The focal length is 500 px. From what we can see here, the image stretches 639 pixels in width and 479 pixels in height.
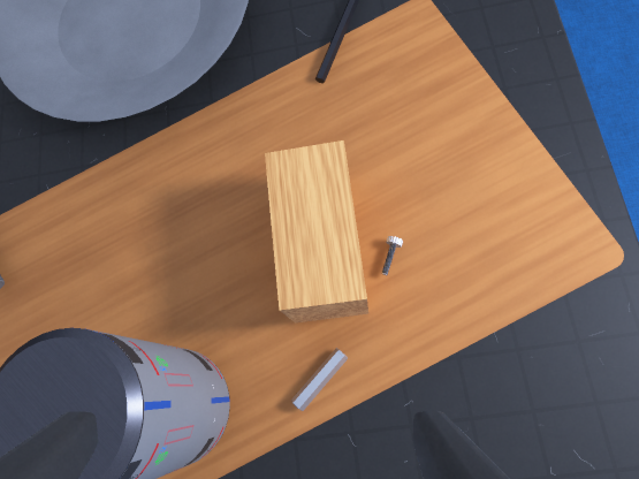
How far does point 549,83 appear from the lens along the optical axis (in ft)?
1.077

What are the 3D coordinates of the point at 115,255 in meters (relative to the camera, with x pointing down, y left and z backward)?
(0.010, 0.136, -0.327)

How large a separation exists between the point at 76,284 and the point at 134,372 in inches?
6.63

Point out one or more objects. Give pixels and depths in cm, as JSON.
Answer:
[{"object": "block", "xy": [314, 234], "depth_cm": 26.1}, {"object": "can", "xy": [127, 397], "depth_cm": 17.8}, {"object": "bolt", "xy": [393, 244], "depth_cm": 30.3}, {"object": "plate", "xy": [113, 30], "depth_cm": 37.6}]

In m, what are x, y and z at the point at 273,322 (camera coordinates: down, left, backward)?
(0.051, 0.028, -0.303)

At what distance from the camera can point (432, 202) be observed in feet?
1.030

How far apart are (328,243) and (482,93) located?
0.159 meters

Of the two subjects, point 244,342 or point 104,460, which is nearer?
point 104,460

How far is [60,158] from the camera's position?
0.354 m

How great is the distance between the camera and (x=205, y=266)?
0.318m

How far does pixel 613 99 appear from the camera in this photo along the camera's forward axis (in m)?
1.022

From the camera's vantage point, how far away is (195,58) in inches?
13.76

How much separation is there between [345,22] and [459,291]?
7.93 inches

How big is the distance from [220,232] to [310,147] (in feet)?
0.294

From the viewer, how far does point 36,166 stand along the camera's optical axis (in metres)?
0.354

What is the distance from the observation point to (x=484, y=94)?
33.1 cm
